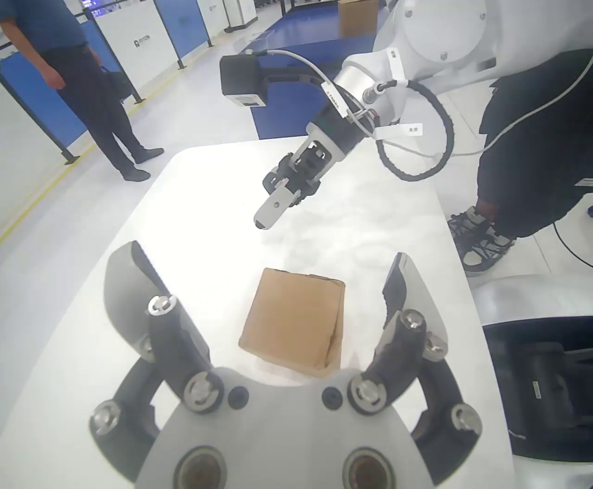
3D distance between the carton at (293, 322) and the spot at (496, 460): 22.2 cm
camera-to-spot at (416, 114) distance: 181.3 cm
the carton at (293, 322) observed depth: 19.5 cm
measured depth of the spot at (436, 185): 130.4 cm
